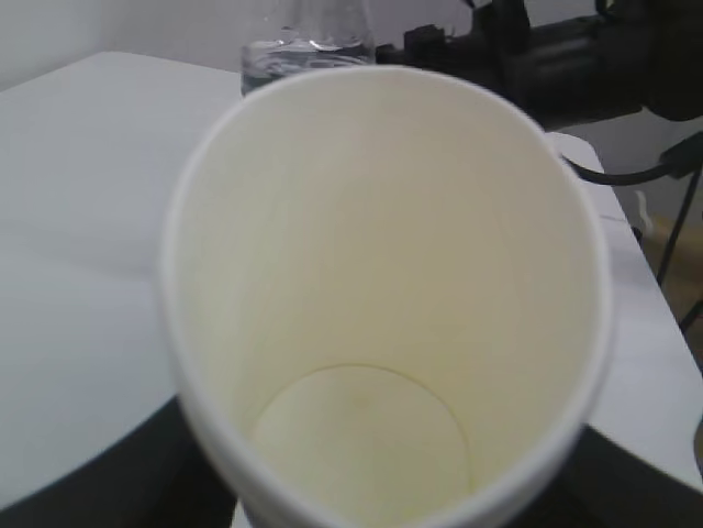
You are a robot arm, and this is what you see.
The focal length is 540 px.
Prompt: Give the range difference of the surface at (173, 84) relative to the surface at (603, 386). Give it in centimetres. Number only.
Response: 28.5

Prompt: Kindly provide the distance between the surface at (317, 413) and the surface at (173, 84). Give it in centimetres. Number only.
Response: 51.1

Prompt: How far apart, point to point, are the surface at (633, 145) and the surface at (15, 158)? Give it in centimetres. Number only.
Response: 153.2

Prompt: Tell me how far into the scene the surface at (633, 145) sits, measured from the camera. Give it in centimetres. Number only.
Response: 151.2

